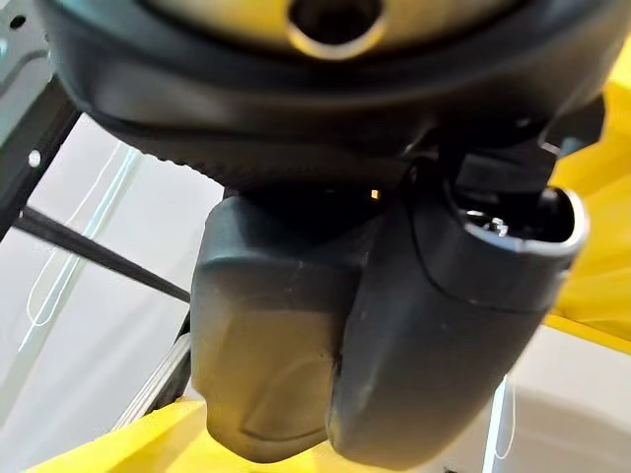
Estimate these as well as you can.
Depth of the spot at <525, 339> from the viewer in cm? 6.2 cm.
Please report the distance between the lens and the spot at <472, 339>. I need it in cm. 6.2 cm.
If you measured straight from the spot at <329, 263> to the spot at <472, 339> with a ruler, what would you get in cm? 3.6 cm.
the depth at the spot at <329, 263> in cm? 7.4 cm.
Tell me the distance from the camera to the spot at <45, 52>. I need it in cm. 13.0 cm.
